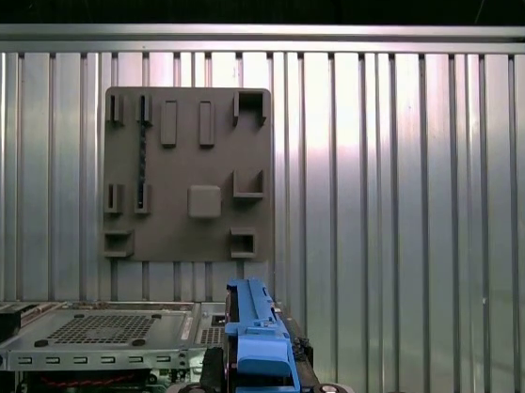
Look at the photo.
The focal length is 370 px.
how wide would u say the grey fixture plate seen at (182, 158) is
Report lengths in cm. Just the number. 20.7
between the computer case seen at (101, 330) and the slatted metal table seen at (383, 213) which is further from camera slatted metal table
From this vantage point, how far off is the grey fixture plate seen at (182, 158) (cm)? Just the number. 45.8
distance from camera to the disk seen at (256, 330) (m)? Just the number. 0.136
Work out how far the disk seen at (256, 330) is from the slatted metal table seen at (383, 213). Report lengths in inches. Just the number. 15.2
